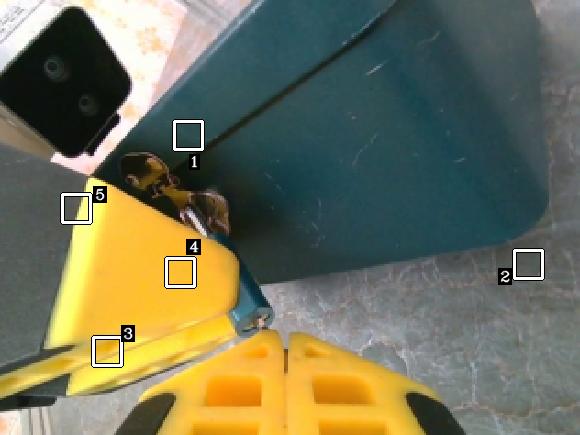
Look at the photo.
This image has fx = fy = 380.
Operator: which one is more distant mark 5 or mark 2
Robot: mark 2
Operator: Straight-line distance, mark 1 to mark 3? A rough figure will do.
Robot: 5 centimetres
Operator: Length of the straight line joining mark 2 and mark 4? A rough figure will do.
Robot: 11 centimetres
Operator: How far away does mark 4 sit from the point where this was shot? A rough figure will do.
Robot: 8 centimetres
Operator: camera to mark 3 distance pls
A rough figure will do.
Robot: 8 centimetres
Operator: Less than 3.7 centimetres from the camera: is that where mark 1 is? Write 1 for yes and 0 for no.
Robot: 0
